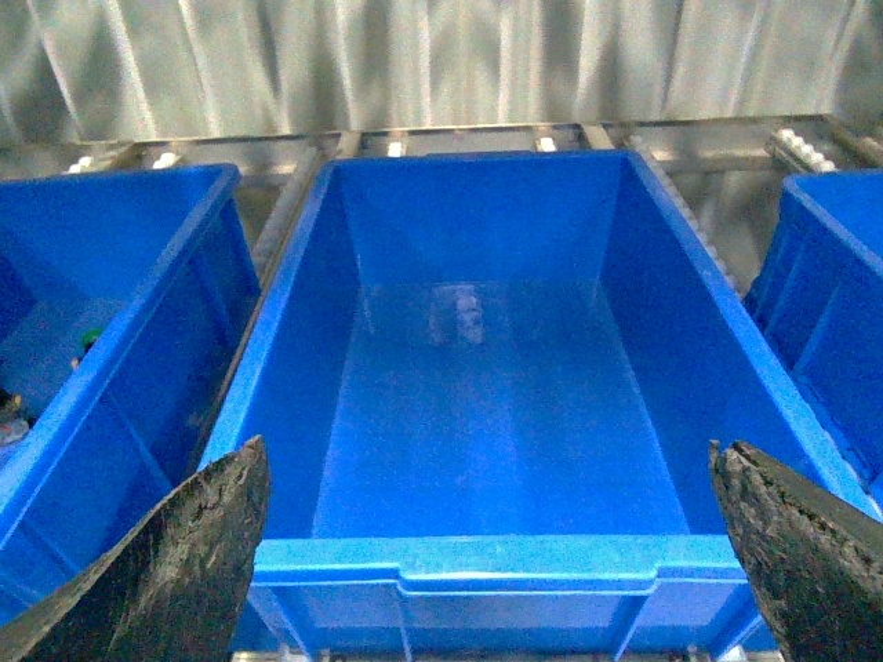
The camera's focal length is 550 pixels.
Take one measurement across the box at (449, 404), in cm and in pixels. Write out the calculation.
Physical size ≈ 35.0 cm
Endpoints: (222, 408), (802, 400)
Size in pixels = √((802 − 222)² + (408 − 400)²) = 580 px
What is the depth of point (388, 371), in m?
0.61
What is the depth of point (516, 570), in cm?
24.9
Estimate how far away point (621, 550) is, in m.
0.26
